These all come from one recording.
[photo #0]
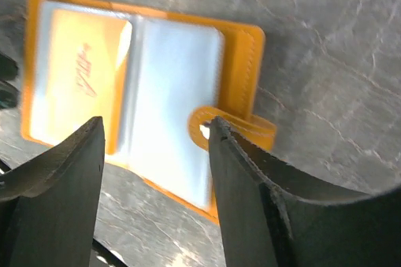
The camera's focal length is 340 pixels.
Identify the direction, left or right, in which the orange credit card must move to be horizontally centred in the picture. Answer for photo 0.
Right

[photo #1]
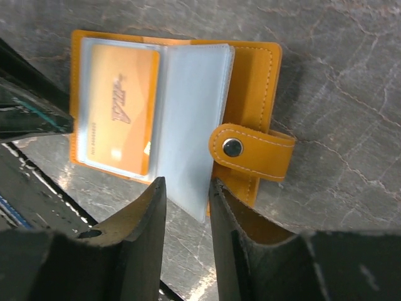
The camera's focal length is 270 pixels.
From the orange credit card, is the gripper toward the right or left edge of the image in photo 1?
Right

